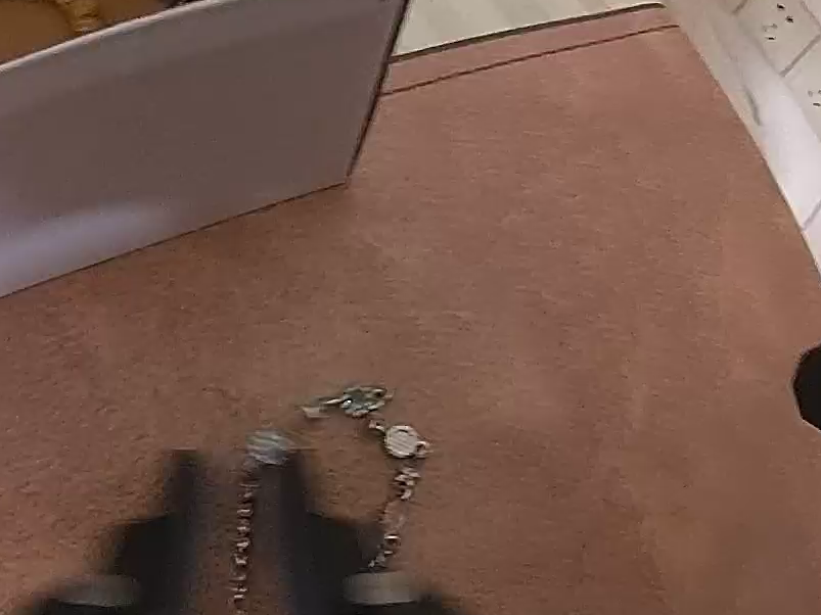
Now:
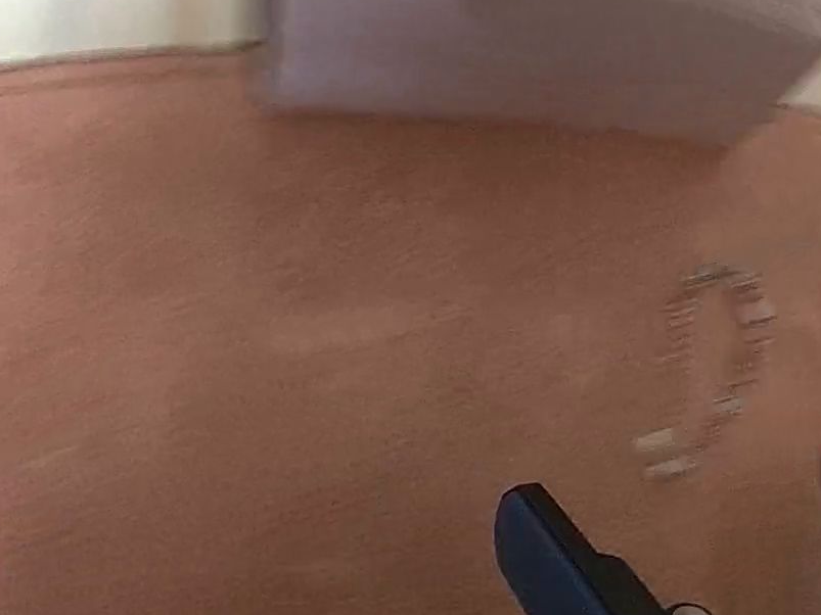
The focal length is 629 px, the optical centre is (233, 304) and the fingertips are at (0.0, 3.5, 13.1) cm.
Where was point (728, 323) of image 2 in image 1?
[357, 479]
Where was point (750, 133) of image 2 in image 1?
[363, 150]
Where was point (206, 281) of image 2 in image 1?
out of view
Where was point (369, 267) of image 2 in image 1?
out of view
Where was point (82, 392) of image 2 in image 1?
out of view
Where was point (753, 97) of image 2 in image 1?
[316, 113]
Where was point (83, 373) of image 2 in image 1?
out of view
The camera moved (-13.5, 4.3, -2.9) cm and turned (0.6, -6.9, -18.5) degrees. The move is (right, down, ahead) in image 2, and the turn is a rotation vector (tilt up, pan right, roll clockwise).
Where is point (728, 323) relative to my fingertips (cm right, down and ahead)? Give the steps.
Match in image 1: (357, 479)
Lens distortion: too large to triangulate
Depth ≈ 15.7 cm
Right of the camera ≈ 16.0 cm
Down from the camera ≈ 0.6 cm
From the fingertips = (right, down, depth) − fingertips = (16.0, 0.6, 15.7) − (0.0, 3.5, 13.1) = (16.0, -2.9, 2.6) cm
Would closing now pinch that exact spot? no
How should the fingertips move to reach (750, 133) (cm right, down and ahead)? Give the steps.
Match in image 1: (363, 150)
Lens distortion: too large to triangulate
Depth ≈ 16.8 cm
Right of the camera ≈ 19.2 cm
Down from the camera ≈ -6.4 cm
From the fingertips = (right, down, depth) − fingertips = (19.2, -6.4, 16.8) − (0.0, 3.5, 13.1) = (19.2, -9.9, 3.7) cm
Would closing now pinch that exact spot? no
